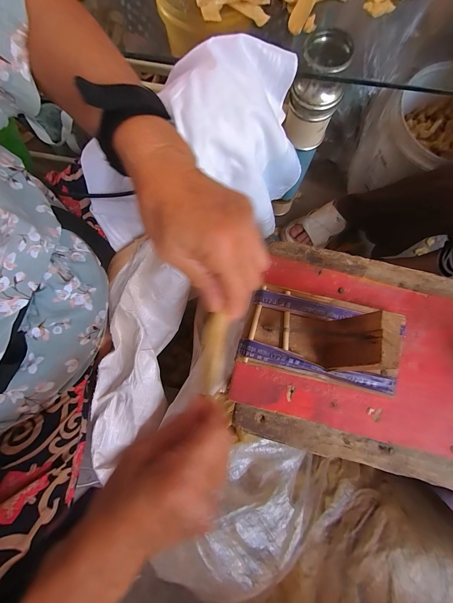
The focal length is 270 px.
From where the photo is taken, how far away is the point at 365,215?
633 mm

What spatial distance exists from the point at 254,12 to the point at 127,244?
35.3 cm

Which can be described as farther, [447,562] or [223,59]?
[447,562]

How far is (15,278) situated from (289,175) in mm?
390

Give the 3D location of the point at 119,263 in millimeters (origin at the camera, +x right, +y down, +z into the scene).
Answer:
(-146, -52, 361)

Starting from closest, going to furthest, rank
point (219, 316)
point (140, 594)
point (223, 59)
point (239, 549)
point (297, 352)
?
point (219, 316)
point (297, 352)
point (223, 59)
point (239, 549)
point (140, 594)

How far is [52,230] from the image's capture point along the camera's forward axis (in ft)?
0.983

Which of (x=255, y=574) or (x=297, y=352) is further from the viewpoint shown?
(x=255, y=574)

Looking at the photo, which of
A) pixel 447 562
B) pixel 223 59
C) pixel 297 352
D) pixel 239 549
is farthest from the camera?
pixel 447 562

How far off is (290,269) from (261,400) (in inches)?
5.91

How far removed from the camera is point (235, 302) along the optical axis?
20.2 cm

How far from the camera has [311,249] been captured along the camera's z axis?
326mm

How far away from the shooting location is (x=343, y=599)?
0.415m

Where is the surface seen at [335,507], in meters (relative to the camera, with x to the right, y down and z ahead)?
(0.194, 0.365, 0.470)

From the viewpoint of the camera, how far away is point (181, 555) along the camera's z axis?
1.264 ft

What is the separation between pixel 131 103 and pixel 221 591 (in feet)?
1.963

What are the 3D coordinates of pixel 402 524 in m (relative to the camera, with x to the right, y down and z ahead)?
(0.299, 0.380, 0.453)

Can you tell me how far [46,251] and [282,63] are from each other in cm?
35.0

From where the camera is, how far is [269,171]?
40.9 centimetres

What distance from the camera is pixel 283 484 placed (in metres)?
0.410

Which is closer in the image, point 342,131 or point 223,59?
point 223,59

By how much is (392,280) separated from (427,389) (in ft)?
0.415

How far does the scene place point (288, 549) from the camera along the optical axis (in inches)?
15.45
